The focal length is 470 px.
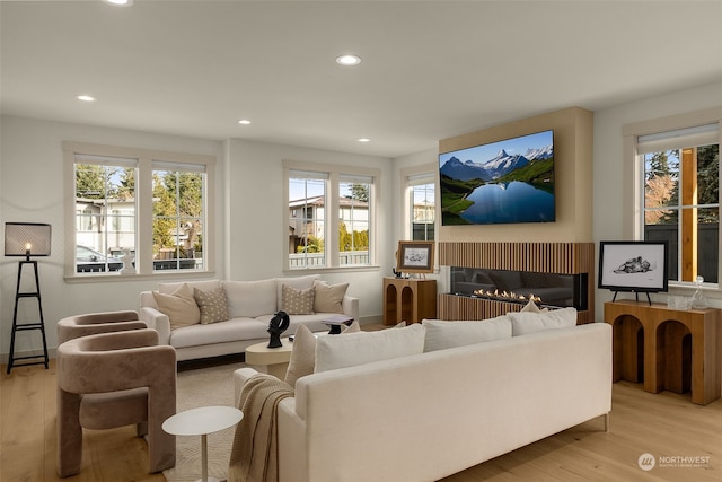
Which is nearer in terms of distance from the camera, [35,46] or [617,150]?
[35,46]

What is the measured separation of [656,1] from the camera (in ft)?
8.43

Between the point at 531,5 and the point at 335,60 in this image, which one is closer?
the point at 531,5

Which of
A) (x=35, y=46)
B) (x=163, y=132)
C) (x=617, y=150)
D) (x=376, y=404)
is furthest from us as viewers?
(x=163, y=132)

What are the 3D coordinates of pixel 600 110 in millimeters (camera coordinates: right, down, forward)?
(2397, -1309, 4676)

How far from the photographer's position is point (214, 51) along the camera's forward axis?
3.23m

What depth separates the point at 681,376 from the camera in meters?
3.94

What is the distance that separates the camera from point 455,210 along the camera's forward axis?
18.9ft

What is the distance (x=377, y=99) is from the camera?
4.37 metres

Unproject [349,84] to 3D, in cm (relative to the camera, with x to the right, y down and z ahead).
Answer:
(-10, -132, 393)

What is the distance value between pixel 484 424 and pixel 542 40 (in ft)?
7.90

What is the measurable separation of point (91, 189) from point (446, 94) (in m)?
4.13

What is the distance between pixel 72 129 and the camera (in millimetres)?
5227

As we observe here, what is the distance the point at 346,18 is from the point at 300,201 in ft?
13.5

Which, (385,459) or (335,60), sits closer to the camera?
(385,459)

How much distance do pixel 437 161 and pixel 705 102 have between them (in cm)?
323

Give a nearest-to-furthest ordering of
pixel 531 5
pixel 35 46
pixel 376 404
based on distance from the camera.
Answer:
pixel 376 404
pixel 531 5
pixel 35 46

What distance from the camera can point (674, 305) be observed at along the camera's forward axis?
3.91 m

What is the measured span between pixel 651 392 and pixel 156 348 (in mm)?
3900

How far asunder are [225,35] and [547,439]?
3.31 metres

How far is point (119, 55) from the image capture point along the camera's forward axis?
10.8 ft

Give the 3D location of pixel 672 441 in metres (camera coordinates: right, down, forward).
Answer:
(1.99, 1.28, 2.98)

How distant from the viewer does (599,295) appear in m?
4.66
